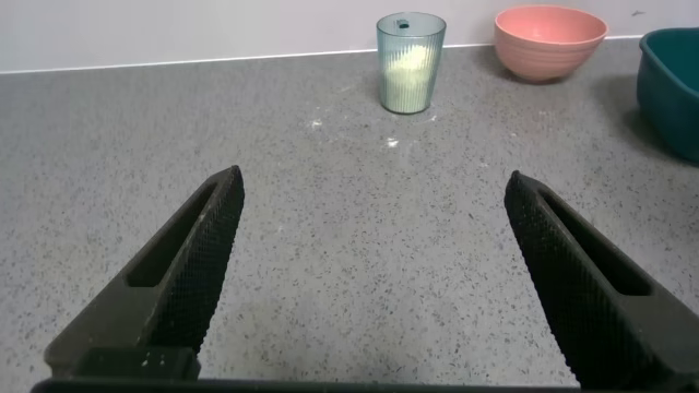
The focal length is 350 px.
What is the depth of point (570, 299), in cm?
8.4
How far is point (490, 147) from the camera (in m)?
0.418
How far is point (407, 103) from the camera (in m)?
0.465
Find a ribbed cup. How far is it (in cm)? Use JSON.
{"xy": [404, 83], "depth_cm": 44.4}
